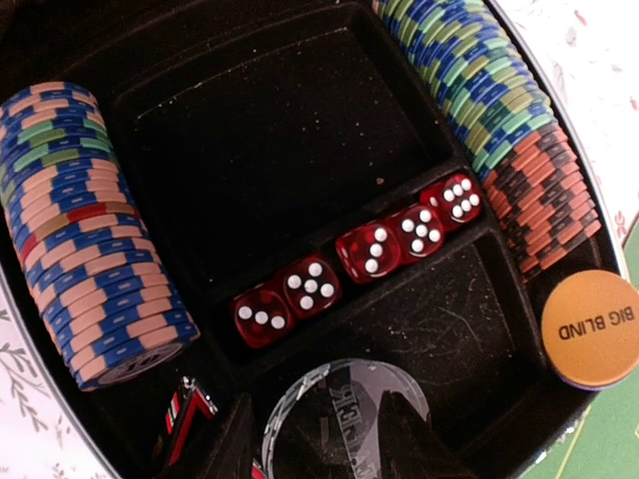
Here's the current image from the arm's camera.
> How far apart are pixel 511,176 and pixel 55,296 in real space, point to point?
0.142 m
> Checking: how far is pixel 231,205 from pixel 345,61?
0.070 m
> I want to know how far pixel 482,71 is from pixel 553,203.
0.050 m
